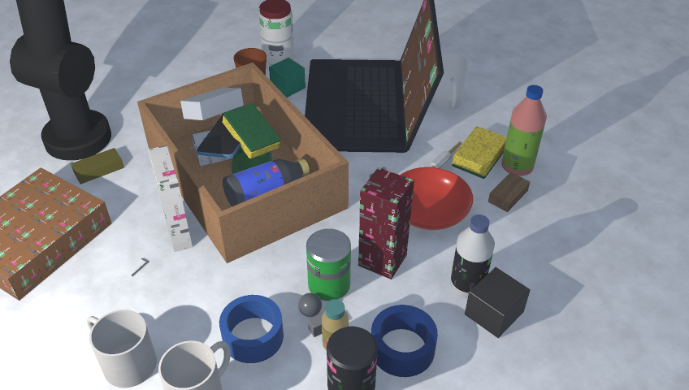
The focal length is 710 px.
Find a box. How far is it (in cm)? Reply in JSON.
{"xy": [496, 301], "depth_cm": 114.1}
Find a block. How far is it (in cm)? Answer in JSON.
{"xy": [509, 192], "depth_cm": 137.6}
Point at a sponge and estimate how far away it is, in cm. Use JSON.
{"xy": [251, 130], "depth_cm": 135.4}
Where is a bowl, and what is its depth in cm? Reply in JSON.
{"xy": [438, 198], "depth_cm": 139.2}
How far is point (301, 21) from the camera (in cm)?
187.0
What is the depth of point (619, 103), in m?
1.620
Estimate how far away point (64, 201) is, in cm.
130.3
